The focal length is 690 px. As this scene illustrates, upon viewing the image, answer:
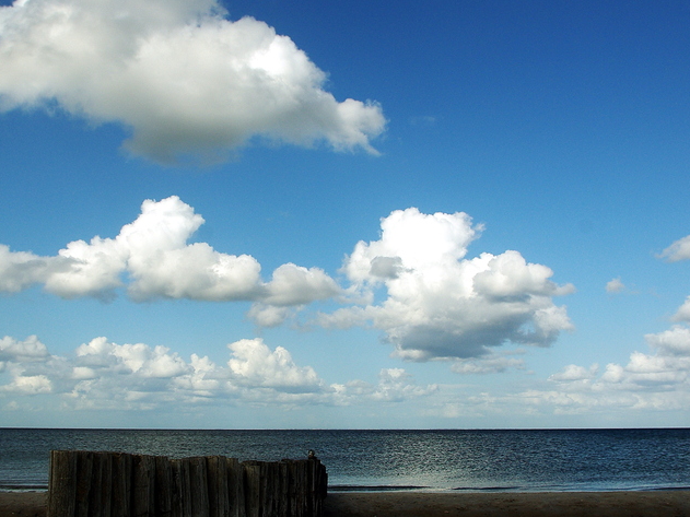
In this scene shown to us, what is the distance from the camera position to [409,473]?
107ft

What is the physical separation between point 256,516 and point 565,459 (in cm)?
4039

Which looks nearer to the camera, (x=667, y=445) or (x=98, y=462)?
(x=98, y=462)

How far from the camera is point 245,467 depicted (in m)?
9.23

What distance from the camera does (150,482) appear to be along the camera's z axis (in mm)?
6522

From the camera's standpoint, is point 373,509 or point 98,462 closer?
point 98,462

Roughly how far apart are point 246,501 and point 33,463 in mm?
31823

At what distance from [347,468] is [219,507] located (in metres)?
29.4

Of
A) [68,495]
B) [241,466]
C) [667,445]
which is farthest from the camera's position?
[667,445]

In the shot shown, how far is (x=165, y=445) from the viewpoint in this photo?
6839 cm

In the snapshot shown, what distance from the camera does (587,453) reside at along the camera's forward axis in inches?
2129

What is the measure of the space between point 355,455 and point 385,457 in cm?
389

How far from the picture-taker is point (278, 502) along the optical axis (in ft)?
35.9

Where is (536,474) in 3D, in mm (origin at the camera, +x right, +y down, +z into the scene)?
(8971, 10282, 32859)

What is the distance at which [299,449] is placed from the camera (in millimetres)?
60215

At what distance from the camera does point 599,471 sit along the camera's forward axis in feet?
115

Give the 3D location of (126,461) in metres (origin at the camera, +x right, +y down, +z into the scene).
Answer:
(-2.03, 1.89, 6.17)

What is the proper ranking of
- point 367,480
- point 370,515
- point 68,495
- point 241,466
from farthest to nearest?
point 367,480
point 370,515
point 241,466
point 68,495

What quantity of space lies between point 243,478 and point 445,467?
30.9 metres

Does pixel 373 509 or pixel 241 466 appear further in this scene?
pixel 373 509

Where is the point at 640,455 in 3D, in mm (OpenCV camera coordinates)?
(21316, 14388, 51100)

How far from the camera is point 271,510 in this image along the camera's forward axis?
10434 mm

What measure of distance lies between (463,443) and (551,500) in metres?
63.3
